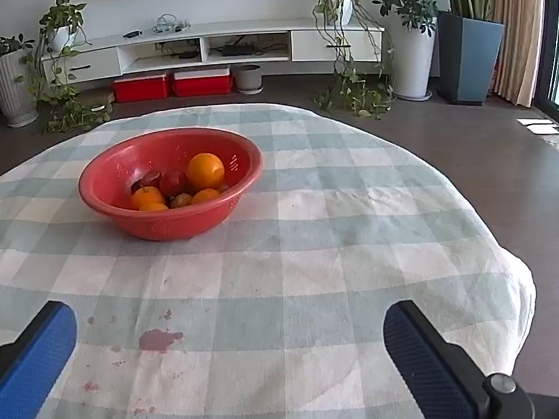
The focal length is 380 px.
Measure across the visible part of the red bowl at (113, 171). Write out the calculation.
Real span ≈ 17.6 cm
Edges: (81, 197), (259, 172)
Span in the image = √((259 − 81)² + (197 − 172)²) = 180 px
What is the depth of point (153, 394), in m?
0.23
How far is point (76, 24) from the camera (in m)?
2.01
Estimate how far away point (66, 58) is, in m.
1.99
